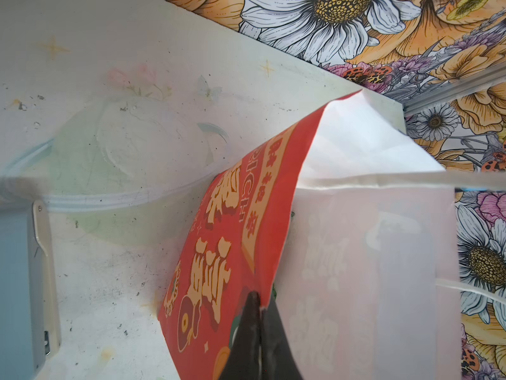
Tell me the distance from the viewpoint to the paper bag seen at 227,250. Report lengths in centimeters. 13.8 cm.
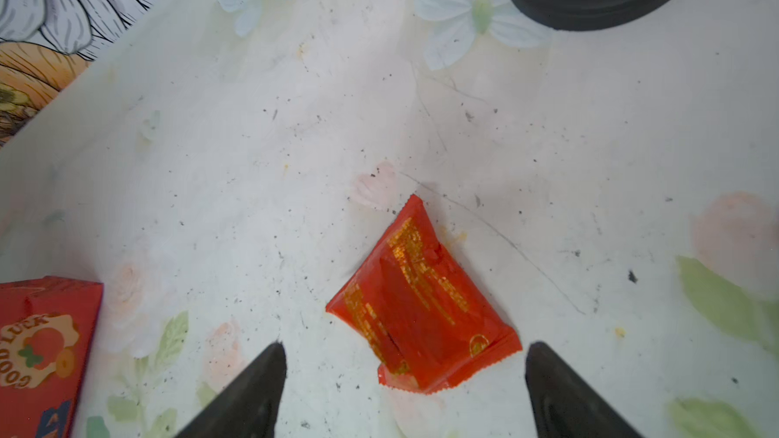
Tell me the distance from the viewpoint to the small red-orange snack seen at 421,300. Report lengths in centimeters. 15.7 cm.
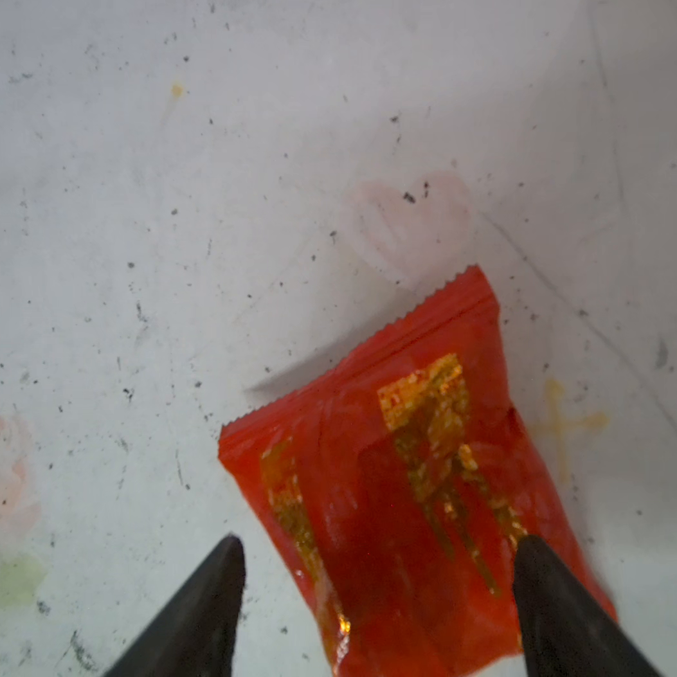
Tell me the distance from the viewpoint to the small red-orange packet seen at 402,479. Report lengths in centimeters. 10.1 cm.
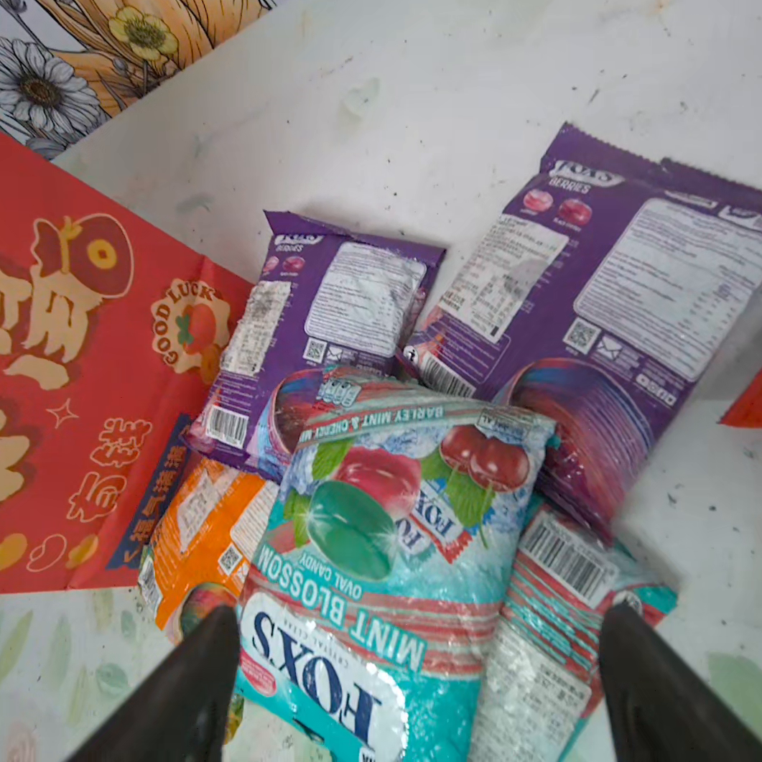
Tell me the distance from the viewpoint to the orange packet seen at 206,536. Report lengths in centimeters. 27.4 cm.
